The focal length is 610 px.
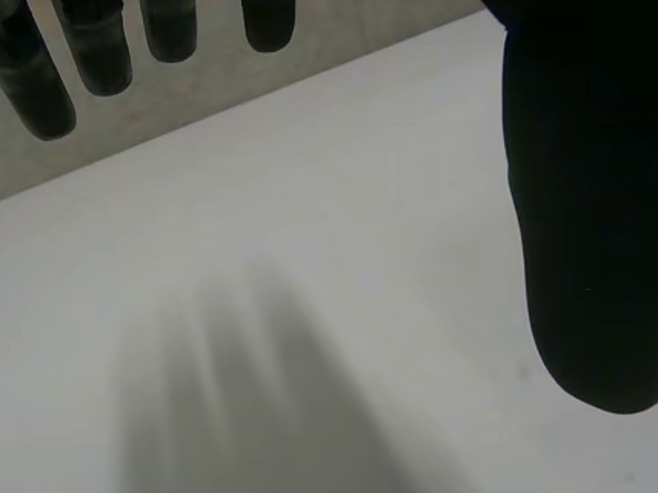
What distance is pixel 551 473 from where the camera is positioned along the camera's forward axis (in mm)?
165

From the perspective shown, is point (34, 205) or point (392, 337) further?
point (34, 205)

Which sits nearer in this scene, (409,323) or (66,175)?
(409,323)

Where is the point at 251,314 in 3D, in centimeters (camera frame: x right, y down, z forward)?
(-3.6, 3.1, 27.7)

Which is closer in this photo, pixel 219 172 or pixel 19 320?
pixel 19 320

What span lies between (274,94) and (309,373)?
47.9 centimetres

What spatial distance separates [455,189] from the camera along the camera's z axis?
323mm

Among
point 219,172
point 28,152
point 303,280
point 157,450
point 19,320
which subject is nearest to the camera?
point 157,450

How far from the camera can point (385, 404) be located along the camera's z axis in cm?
20.4

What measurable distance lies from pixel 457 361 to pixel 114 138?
533mm

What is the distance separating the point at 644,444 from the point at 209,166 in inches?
15.58

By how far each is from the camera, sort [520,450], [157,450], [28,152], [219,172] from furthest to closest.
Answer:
[28,152]
[219,172]
[157,450]
[520,450]

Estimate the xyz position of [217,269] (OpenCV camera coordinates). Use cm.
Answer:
(-6.1, 1.3, 32.6)

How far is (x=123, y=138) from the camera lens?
644mm

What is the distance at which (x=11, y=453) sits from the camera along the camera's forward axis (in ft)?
0.80

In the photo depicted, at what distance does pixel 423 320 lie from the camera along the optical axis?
23.8cm

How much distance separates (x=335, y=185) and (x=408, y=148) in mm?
56

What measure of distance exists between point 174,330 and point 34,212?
1.080ft

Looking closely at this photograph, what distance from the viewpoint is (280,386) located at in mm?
228

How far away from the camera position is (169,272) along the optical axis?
1.129 feet

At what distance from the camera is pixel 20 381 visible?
0.29 metres

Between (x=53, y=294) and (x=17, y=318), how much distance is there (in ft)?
0.08

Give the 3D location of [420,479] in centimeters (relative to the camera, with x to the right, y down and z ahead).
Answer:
(2.7, 6.8, 17.4)
